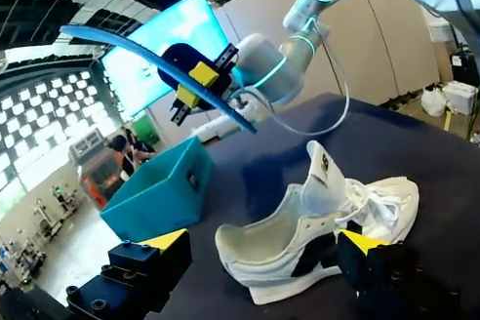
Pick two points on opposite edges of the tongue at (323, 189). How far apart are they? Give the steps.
Physical size ~ 7.0 cm
Opposite edges: (323, 147), (323, 215)
Apparent size = 215 - 147 = 68 px
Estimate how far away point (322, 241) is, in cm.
20.7
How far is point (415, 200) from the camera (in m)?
0.218
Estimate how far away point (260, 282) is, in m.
0.220
